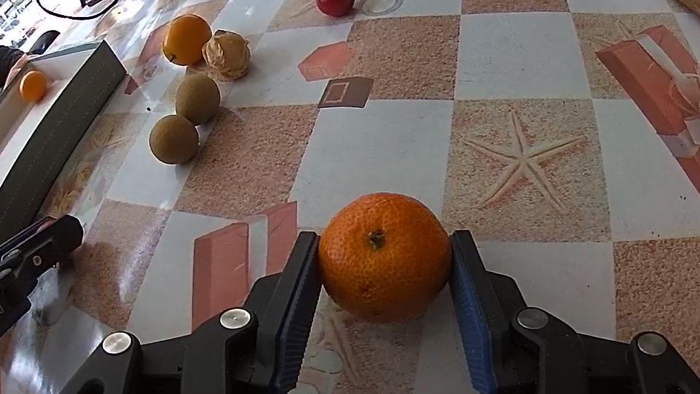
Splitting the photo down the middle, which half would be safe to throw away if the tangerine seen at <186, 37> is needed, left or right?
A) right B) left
A)
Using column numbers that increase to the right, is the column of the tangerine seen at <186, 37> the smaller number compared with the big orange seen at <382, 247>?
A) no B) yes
B)
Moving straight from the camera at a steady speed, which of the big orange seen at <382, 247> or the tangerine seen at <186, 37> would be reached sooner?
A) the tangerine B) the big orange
B)
